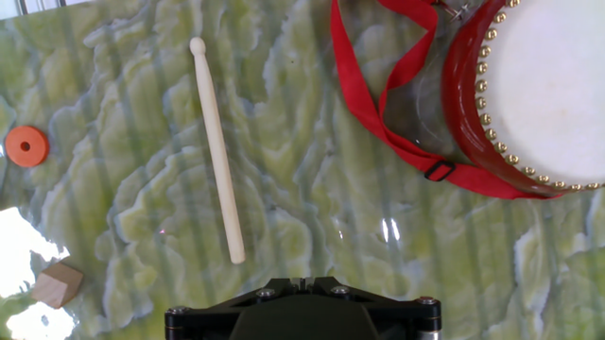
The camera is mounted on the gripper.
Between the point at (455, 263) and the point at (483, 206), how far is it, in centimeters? ~6.6 cm
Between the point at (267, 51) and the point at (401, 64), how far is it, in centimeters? ~13.1 cm
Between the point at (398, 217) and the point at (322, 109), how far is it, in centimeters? ~13.7 cm
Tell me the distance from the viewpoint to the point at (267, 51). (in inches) ~16.7 in
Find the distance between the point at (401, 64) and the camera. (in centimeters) ~40.4 cm
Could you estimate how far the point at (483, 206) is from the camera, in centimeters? ~44.2 cm
